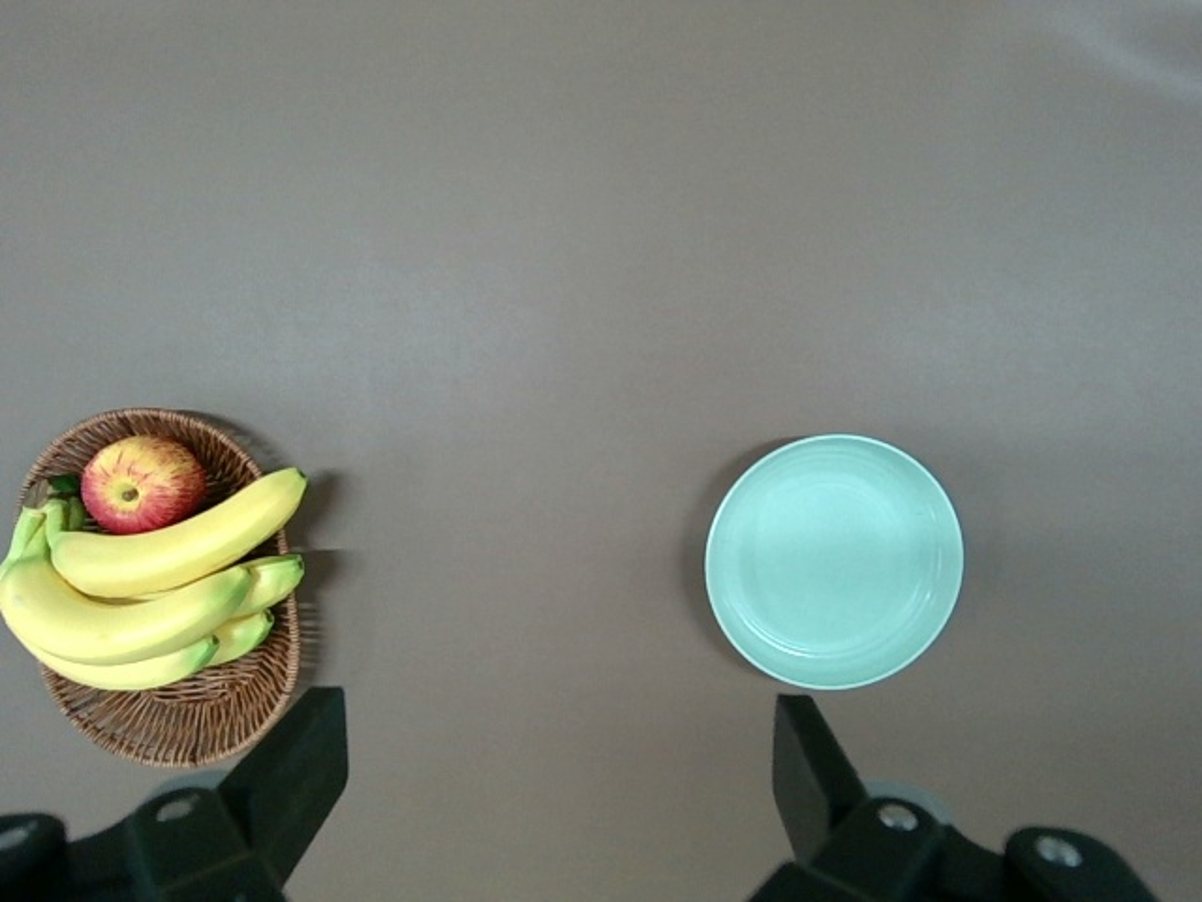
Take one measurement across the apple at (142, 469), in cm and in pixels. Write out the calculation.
Real size: about 6.7 cm
Opposite edges: (142, 435), (142, 530)
Apparent size = 530 - 435 = 95 px
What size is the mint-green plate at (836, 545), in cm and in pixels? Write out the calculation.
Real size: about 19.5 cm
Opposite edges: (707, 561), (962, 561)
Apparent size = 962 - 707 = 255 px
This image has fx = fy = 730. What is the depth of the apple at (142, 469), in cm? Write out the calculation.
Depth = focal length * real size / apparent size = 730 * 6.7 / 95 = 51.5 cm
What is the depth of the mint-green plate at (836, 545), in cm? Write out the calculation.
Depth = focal length * real size / apparent size = 730 * 19.5 / 255 = 55.8 cm
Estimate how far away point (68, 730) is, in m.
0.585
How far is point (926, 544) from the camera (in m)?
0.566
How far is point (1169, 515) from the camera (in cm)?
57.7
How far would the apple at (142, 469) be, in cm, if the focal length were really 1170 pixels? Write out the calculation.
Depth = focal length * real size / apparent size = 1170 * 6.7 / 95 = 82.5 cm
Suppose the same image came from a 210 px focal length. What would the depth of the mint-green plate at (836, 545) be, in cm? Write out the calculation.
Depth = focal length * real size / apparent size = 210 * 19.5 / 255 = 16.1 cm
